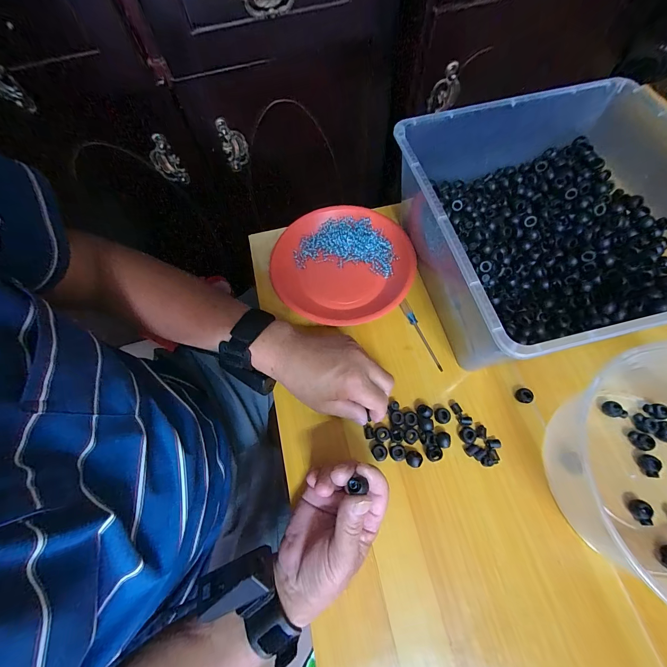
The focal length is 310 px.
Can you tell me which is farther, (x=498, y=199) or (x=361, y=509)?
(x=498, y=199)

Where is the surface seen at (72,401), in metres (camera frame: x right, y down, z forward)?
(-0.183, 0.047, 0.216)

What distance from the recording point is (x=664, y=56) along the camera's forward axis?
2.353 feet

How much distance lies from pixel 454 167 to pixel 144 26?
0.428 metres

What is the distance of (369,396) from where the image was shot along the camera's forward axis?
1.022 feet

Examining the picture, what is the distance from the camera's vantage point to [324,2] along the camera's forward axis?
39.1 centimetres

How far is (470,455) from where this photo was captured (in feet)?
1.120

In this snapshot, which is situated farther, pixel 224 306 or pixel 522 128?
pixel 522 128

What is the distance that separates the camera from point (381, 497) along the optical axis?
11.12 inches

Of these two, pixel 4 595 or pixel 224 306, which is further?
pixel 224 306

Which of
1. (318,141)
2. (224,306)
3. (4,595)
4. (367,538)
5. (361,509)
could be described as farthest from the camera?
(318,141)

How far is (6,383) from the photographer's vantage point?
7.11 inches

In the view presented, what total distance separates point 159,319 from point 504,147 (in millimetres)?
477

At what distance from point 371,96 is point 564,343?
0.500 meters

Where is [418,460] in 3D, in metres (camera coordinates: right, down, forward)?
(0.092, 0.139, 0.336)

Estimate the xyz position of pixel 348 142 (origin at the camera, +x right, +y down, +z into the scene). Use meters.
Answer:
(0.027, -0.353, 0.567)

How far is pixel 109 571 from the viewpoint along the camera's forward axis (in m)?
0.232

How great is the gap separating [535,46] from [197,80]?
20.66 inches

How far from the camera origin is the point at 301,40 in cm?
42.3

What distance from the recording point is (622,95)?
37.4 centimetres

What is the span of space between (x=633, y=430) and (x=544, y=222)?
0.262 meters

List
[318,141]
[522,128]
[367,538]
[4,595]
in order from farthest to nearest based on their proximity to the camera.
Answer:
[318,141] → [522,128] → [367,538] → [4,595]

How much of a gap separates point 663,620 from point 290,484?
1.233 feet
